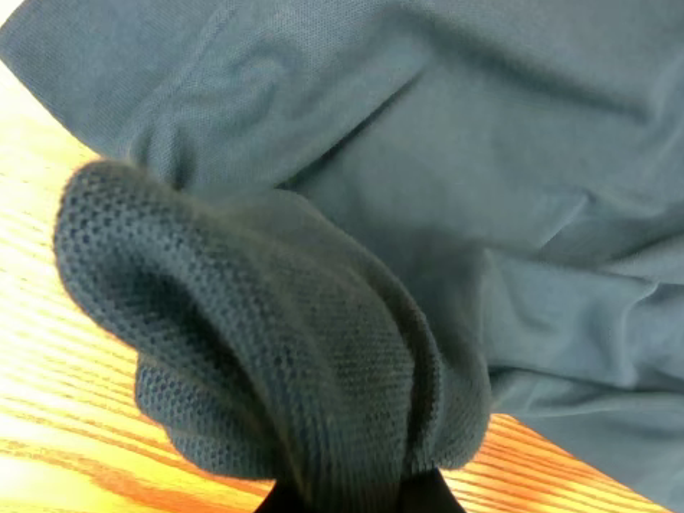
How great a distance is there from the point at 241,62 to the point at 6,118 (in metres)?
0.106

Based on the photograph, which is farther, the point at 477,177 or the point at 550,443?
the point at 550,443

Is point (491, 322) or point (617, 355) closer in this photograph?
point (491, 322)

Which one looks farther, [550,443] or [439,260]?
[550,443]

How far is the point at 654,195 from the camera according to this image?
0.312 meters

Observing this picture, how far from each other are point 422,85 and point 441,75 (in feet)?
0.041

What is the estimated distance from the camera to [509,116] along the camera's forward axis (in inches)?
10.62

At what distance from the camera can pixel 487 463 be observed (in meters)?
0.332

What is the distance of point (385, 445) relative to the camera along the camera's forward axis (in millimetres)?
73

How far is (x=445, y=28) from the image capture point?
0.247 metres

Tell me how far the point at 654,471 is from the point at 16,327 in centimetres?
47.6

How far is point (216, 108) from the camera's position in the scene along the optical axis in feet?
0.759

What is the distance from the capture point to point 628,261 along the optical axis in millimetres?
319

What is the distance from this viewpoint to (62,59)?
21.1 centimetres

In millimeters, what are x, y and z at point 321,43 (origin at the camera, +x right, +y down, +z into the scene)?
(-10, -107, 235)

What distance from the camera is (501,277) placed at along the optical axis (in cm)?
29.6

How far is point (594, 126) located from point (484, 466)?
9.67 inches

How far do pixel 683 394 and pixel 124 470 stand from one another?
0.420 m

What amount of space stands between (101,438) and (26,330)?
0.071 m

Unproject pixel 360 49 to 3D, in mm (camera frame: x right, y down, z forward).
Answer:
(10, -106, 240)

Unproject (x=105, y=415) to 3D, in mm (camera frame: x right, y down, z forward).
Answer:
(-127, 86, 256)

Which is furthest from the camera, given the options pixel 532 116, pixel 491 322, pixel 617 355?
pixel 617 355

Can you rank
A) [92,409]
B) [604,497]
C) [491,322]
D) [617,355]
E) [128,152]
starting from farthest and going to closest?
1. [604,497]
2. [617,355]
3. [491,322]
4. [92,409]
5. [128,152]
